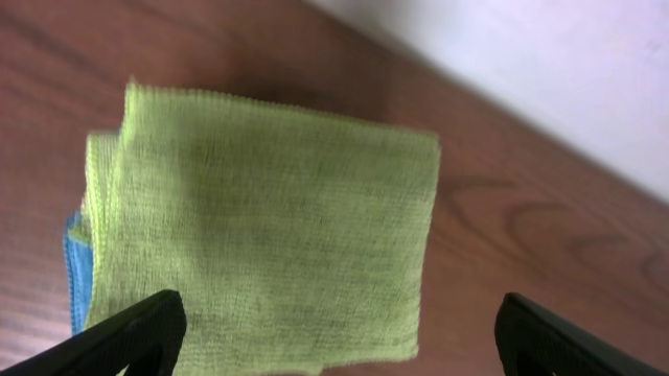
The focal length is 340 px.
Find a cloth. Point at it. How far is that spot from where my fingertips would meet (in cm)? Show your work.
Where the fingertips would meet: at (333, 309), depth ≈ 9.5 cm
Cloth: at (261, 200), depth ≈ 15.1 cm
Ahead = object depth − fingertip depth = 15.1 − 9.5 = 5.6 cm
Right of the fingertips ≈ -3.2 cm
Down from the fingertips ≈ -2.9 cm
Straight-line distance = √(ahead² + right² + down²) = √(5.6² + (-3.2)² + (-2.9)²) = 7.1 cm
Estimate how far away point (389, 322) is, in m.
0.166
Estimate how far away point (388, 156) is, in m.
0.175
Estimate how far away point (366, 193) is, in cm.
16.8
